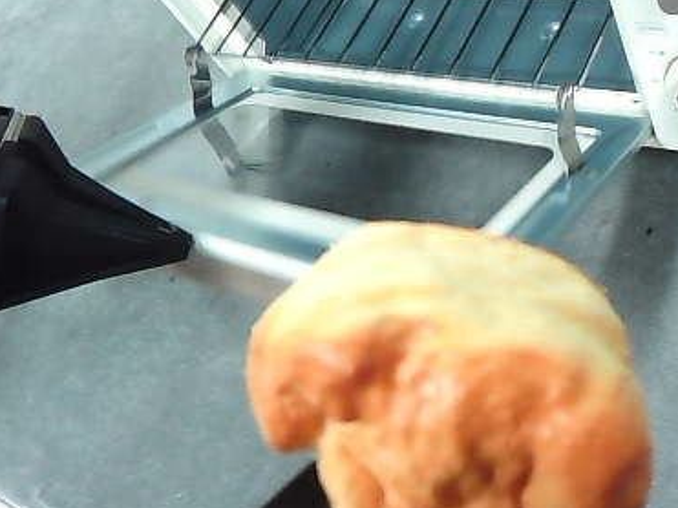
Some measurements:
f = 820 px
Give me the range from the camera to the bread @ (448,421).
79mm.

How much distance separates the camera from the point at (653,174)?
410mm.

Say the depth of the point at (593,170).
385mm.

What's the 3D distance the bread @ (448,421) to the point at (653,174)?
368mm.

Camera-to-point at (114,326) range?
546mm.

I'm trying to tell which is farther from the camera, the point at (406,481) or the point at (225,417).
The point at (225,417).

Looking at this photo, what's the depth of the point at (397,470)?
82mm.

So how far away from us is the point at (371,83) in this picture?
488mm.

